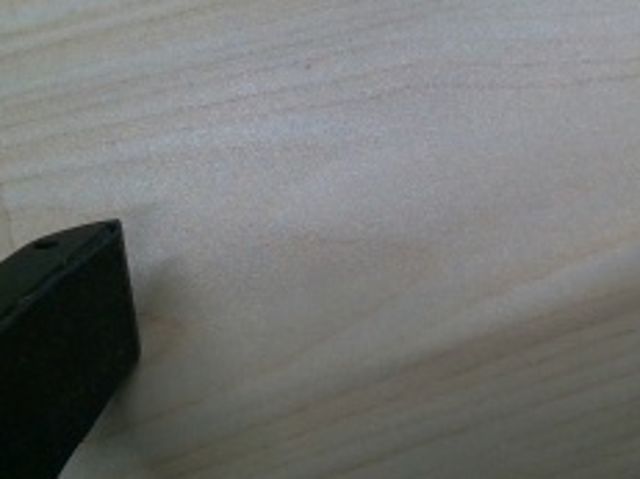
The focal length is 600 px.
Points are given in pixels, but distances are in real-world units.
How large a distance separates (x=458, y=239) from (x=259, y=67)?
4.6 centimetres

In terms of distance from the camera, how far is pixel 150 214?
10.5 cm

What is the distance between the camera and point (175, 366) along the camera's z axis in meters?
0.100

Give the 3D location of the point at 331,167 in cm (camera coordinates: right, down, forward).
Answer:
(0.2, -1.2, 10.3)

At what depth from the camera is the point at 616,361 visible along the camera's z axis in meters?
0.093

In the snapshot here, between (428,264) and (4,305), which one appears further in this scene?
(428,264)

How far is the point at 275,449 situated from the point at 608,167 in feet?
0.237

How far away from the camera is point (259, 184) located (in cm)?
10.3

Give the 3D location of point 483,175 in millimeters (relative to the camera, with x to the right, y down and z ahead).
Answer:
(28, -11, 100)

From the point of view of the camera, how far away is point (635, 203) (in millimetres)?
96

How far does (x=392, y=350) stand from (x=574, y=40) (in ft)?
0.206

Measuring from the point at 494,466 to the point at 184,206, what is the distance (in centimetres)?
6.6

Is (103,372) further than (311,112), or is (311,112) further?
(311,112)

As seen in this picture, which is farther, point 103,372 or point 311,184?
point 311,184

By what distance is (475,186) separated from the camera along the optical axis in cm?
10.0

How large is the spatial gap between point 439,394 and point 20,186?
78 millimetres

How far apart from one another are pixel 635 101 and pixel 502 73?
2.4 centimetres

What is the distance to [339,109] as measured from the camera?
0.104 m

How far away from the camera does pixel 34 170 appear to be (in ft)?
0.353

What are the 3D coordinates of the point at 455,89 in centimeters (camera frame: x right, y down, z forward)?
(2.4, -2.6, 10.3)

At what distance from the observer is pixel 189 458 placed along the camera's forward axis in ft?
0.320
